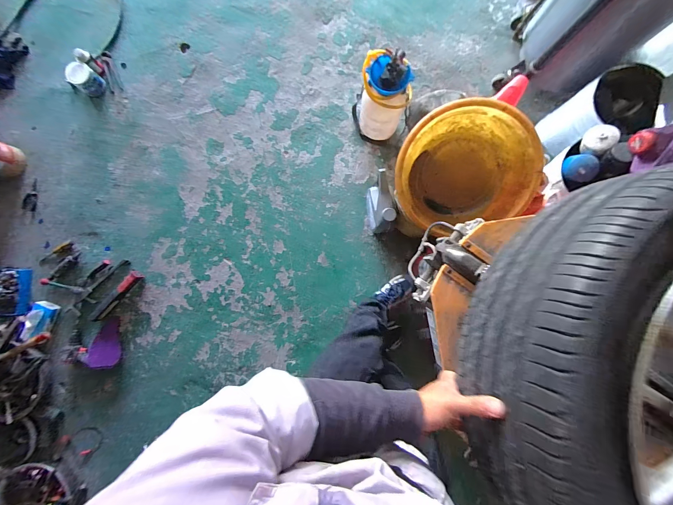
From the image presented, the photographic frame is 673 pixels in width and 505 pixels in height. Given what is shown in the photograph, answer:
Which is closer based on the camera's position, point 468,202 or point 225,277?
point 468,202

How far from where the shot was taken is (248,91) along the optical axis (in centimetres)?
139.5

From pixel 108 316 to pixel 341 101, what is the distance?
1.555 metres

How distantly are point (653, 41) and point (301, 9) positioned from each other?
1.496 m

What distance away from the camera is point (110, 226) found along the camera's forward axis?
135.5 cm

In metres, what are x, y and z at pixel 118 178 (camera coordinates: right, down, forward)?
(-1.049, -0.354, 1.378)

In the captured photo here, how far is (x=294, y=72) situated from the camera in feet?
4.523

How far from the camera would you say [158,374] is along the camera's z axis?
1386 mm

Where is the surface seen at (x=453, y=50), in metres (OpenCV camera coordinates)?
(0.557, -0.960, 1.367)

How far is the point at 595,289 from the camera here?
12.02 inches

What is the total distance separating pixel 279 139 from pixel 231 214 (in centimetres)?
42.9

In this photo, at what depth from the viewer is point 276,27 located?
1400 millimetres

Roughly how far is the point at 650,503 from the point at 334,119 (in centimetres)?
143.4

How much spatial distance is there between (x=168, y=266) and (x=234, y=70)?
1.012 meters

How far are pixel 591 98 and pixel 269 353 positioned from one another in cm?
163.2

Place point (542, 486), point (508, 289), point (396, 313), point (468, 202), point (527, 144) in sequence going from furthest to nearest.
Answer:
point (396, 313)
point (468, 202)
point (527, 144)
point (508, 289)
point (542, 486)

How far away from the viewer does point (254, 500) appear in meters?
0.205

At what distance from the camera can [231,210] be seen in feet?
4.533

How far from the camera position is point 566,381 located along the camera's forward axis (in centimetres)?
29.6

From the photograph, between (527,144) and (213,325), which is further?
(213,325)

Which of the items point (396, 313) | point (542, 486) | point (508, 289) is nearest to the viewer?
point (542, 486)

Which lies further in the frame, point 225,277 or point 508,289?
point 225,277

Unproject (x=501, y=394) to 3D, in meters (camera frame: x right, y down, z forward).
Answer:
(0.208, 0.178, 0.361)
